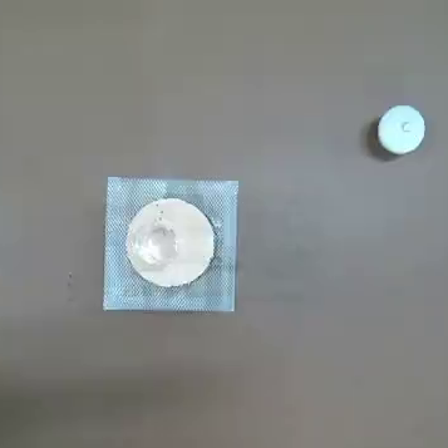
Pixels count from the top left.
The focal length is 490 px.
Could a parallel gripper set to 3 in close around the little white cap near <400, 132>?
yep

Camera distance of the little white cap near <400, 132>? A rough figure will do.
I'd say 21 in.

